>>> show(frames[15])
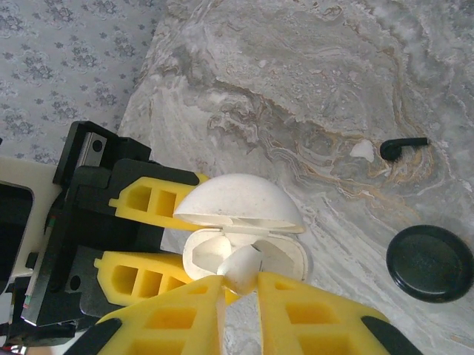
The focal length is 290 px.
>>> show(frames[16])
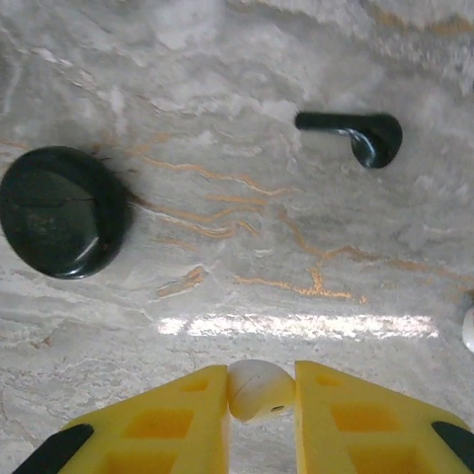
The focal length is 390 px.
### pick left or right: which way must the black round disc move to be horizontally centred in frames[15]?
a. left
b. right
a

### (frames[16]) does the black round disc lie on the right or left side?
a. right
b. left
b

